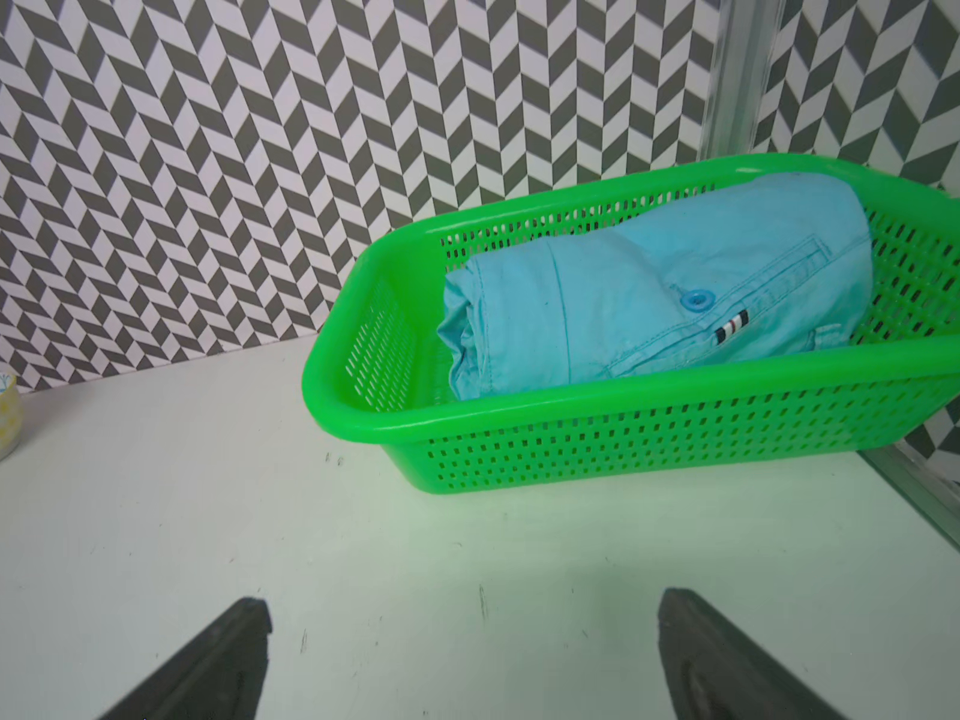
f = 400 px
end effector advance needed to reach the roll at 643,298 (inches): 5.9
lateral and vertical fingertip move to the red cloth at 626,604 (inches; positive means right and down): Red cloth not visible.
